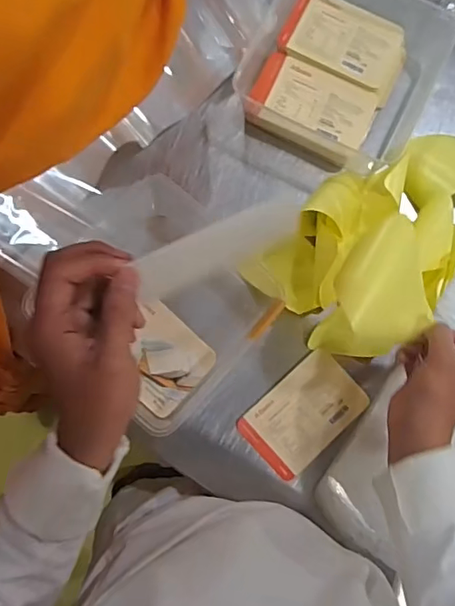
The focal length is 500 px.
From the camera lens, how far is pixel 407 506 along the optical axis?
391 mm

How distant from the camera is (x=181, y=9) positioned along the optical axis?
1.568 ft

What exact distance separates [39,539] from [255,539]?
162mm

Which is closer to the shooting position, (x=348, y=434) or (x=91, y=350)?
(x=91, y=350)

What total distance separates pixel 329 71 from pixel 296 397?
0.376 metres

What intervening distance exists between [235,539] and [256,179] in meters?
0.384

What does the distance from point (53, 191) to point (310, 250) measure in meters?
0.281

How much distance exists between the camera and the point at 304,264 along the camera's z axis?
1.862 ft

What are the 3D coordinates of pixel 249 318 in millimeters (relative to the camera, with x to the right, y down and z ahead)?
(26, 18, 565)

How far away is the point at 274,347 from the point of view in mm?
557

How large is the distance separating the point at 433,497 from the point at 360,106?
43.0 cm

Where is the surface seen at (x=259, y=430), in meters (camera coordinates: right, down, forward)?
(0.035, 0.138, 0.539)

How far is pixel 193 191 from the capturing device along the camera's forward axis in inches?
23.07

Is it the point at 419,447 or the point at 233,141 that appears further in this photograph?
the point at 233,141

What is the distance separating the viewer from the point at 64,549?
1.153ft

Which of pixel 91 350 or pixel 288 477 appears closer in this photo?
pixel 91 350

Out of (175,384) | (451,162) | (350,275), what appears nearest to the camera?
(350,275)

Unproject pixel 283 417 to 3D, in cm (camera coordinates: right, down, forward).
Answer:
(6.2, 12.5, 54.4)

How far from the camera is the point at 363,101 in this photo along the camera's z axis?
58.4 cm

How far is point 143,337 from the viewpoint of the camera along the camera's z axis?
1.722 feet

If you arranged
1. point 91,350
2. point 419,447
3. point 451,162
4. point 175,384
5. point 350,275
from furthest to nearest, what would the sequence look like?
point 451,162
point 175,384
point 350,275
point 419,447
point 91,350

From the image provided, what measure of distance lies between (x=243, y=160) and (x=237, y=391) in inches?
10.53

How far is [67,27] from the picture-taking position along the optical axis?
32.4cm
